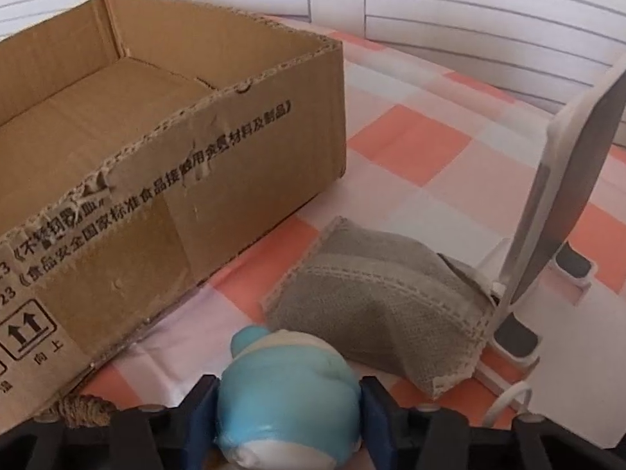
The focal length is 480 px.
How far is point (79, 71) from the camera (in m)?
0.338
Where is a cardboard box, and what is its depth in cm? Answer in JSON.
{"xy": [86, 214], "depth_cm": 14.2}
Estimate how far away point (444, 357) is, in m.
0.157
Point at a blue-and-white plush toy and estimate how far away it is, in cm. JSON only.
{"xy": [289, 391], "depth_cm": 12.5}
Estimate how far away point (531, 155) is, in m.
0.247
